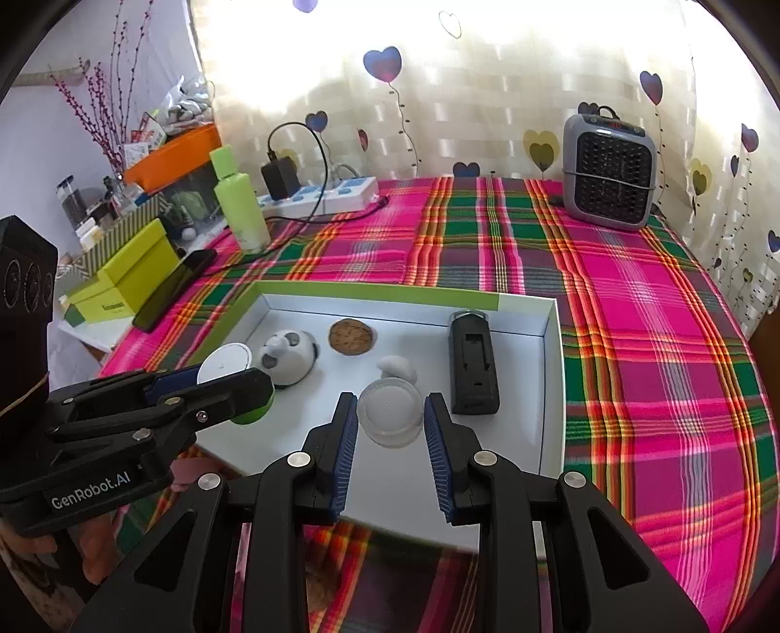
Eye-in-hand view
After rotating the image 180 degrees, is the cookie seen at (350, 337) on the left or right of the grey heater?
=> Right
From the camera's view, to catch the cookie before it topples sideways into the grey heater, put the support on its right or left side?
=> Right
